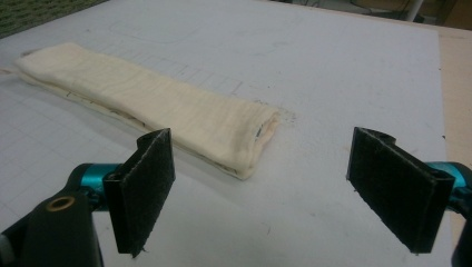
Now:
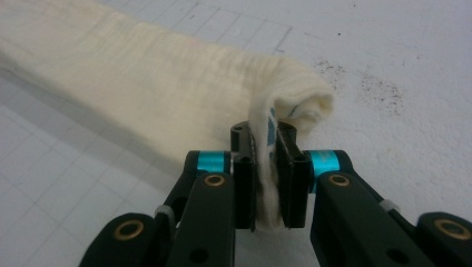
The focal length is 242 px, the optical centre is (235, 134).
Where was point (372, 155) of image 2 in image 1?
[277, 144]
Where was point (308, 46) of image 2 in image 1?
[250, 92]
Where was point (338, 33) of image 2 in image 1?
[268, 87]
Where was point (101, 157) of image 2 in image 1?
[123, 144]
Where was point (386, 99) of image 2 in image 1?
[288, 119]
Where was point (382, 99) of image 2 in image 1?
[286, 119]
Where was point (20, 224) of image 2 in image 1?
hidden
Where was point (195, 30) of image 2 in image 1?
[184, 81]
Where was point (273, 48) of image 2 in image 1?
[230, 92]
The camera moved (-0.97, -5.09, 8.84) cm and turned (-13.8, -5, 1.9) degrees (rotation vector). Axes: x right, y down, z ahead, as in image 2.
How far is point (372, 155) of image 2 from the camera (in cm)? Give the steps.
Match in image 1: (277, 144)
Lens distortion: small
Without the rotation = (277, 144) rotated by (13.8, 5, -1.9) degrees = (300, 83)
Disparity in x = 300 − 372 = -72 px
Pixels from centre = 300 − 235 = 65 px
Depth = (focal length × move right − pixels from centre × move ahead) / disparity = (242 × (-0.97) − 65 × 8.84) / (-72) = (-234.74 − 574.6) / (-72) = -809.34 / (-72) = 11.2 cm
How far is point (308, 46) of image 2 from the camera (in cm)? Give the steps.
Match in image 1: (250, 92)
Lens distortion: small
Without the rotation = (250, 92) rotated by (13.8, 5, -1.9) degrees = (271, 26)
Disparity in x = 271 − 308 = -37 px
Pixels from centre = 271 − 235 = 36 px
Depth = (focal length × move right − pixels from centre × move ahead) / disparity = (242 × (-0.97) − 36 × 8.84) / (-37) = (-234.74 − 318.24) / (-37) = -552.98 / (-37) = 14.9 cm
